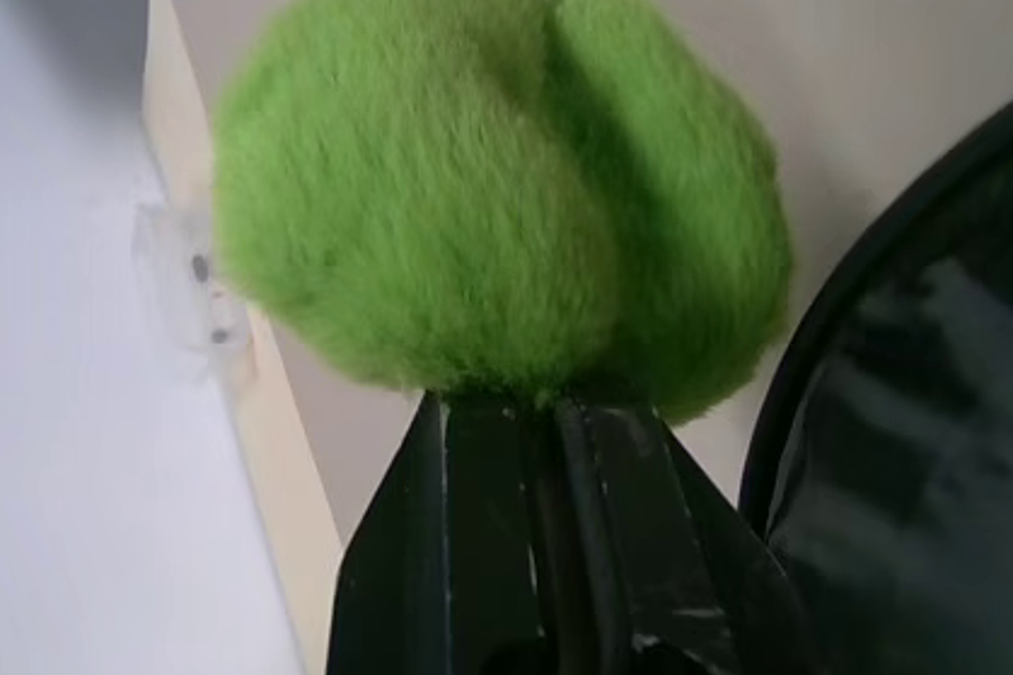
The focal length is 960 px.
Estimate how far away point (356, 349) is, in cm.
8.9
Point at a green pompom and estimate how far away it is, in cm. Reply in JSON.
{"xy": [491, 182], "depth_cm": 8.5}
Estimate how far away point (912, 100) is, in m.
0.13
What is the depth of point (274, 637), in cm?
61.9
